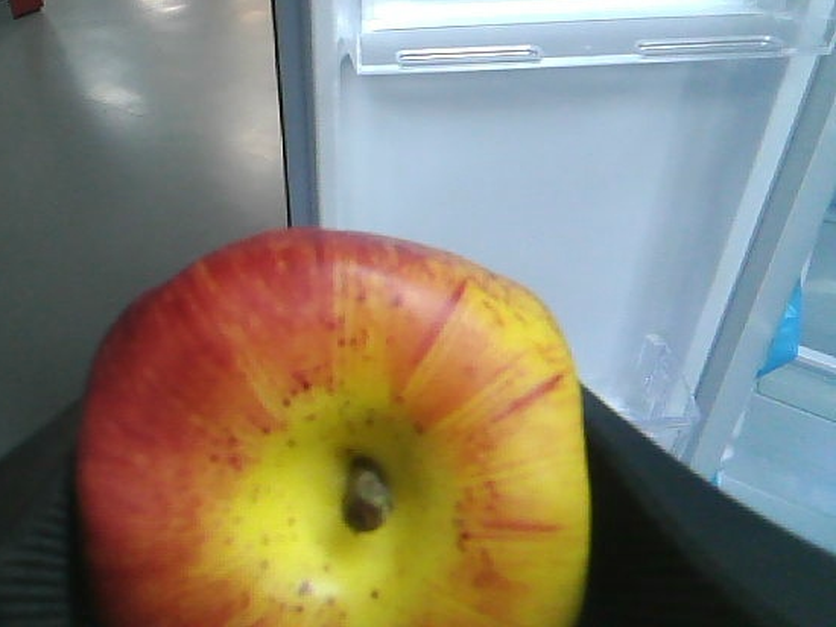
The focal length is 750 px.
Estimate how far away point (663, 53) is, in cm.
42.1
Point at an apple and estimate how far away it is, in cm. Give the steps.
Location: (336, 416)
Opposite edges: (82, 428), (582, 428)
Span in pixels = 582 − 82 = 500 px
True span ≈ 5.9 cm
Depth = focal length × true span ÷ span in pixels = 750 × 5.9 ÷ 500 = 8.8 cm
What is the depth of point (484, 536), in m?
0.083
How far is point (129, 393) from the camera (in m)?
0.087
